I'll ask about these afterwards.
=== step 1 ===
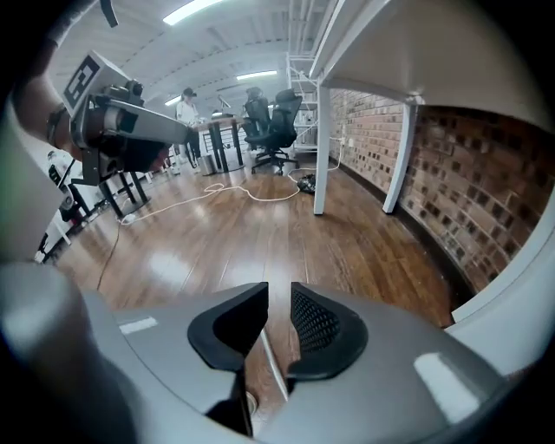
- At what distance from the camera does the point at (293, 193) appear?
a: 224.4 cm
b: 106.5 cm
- b
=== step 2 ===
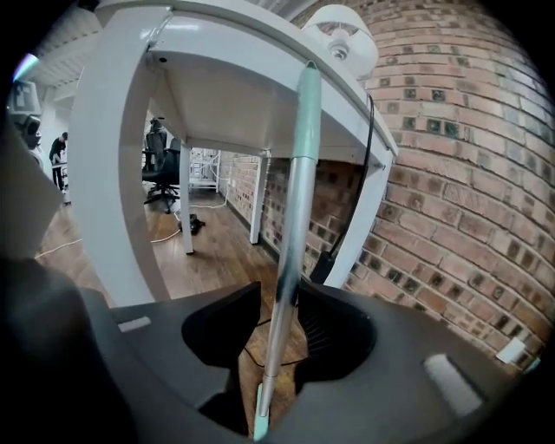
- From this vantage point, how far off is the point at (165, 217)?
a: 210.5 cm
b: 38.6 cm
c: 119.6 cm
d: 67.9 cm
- c
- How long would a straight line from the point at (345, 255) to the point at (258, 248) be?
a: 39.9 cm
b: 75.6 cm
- b
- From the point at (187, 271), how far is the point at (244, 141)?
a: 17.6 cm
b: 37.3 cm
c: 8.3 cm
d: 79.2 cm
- d
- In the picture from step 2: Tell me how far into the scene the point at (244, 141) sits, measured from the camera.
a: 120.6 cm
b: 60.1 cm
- b
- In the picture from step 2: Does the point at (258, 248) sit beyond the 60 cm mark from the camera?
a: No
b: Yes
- b
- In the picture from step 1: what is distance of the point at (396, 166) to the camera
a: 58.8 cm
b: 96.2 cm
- a
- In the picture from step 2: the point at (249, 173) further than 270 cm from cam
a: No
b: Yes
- a
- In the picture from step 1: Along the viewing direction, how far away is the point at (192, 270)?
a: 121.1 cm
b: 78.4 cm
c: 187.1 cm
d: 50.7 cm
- d
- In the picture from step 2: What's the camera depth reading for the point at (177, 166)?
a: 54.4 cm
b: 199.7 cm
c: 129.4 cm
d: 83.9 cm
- c
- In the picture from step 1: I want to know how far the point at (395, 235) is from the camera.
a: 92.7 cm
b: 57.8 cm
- b
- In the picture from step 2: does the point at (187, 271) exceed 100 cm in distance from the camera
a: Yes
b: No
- b
